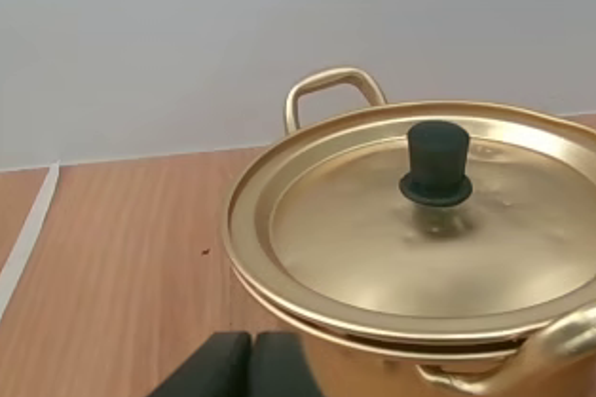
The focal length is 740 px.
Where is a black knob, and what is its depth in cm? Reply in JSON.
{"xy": [437, 183], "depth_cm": 27.7}
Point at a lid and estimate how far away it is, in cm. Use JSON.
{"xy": [521, 215], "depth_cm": 27.3}
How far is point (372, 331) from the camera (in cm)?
22.4
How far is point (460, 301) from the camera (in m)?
0.24
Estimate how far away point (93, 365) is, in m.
0.33
